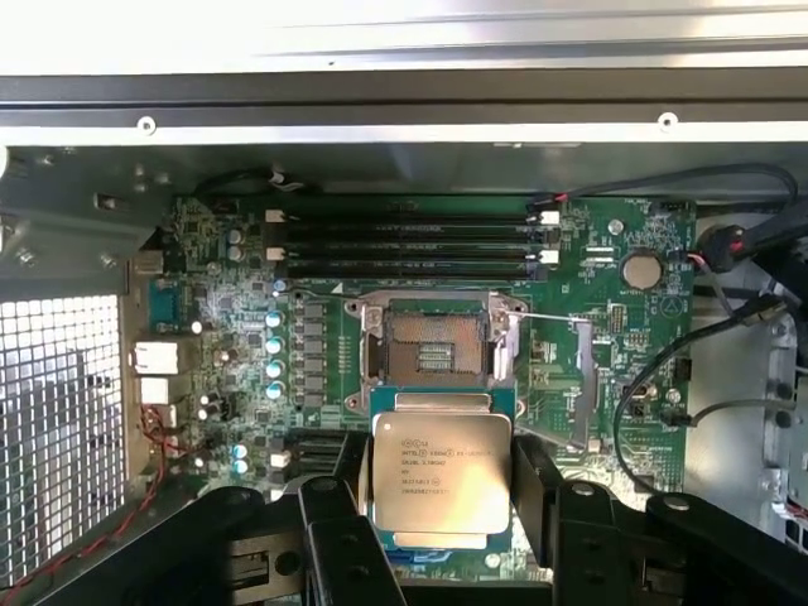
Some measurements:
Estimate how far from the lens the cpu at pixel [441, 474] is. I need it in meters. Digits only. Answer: 0.140
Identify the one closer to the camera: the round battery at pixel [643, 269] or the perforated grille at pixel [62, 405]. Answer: perforated grille
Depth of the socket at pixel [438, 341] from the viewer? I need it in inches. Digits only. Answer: 11.1
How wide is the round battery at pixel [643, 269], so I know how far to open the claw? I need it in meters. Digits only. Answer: 0.023
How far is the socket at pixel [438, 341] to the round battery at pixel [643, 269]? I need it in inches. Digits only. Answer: 4.7
